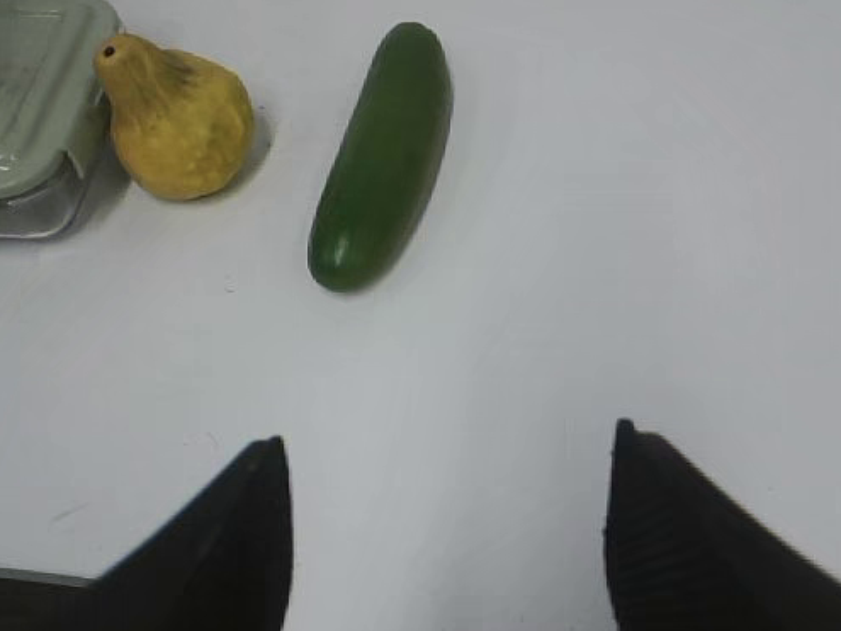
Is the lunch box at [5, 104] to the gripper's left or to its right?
left
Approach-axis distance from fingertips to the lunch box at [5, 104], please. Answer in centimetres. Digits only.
30.5
